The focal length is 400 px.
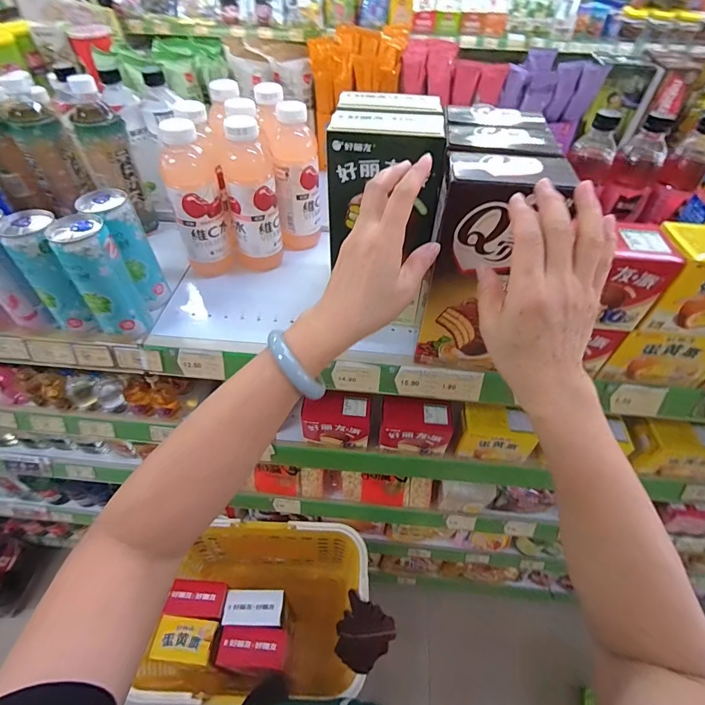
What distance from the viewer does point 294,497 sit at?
84.9 centimetres

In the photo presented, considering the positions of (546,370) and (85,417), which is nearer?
(546,370)

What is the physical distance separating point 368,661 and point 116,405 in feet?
2.020

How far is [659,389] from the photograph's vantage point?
1.540 ft

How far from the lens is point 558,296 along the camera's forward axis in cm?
27.2

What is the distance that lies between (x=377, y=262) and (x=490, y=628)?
54.60 inches

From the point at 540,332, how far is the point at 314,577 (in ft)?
3.096

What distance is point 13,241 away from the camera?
1.349 feet

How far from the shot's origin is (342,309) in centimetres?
30.7

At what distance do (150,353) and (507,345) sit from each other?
421 mm

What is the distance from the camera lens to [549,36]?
1.683 m

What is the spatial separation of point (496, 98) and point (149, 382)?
0.742 m

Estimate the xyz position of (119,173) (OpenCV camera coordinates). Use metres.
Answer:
(-0.347, -0.266, 0.592)

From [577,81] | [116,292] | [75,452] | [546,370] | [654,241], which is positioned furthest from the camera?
[75,452]

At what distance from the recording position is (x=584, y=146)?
0.526 meters

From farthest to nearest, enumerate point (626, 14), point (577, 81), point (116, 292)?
point (626, 14), point (577, 81), point (116, 292)

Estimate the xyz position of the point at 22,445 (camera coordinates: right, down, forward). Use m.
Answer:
(-0.695, 0.195, 0.838)

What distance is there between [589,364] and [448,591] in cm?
118.1

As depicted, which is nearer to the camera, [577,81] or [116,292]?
[116,292]

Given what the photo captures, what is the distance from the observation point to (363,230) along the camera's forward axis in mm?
312

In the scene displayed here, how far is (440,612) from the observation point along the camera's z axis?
4.284ft

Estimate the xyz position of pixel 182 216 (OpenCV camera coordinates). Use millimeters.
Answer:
(-223, -178, 524)

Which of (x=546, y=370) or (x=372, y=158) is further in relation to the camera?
(x=372, y=158)
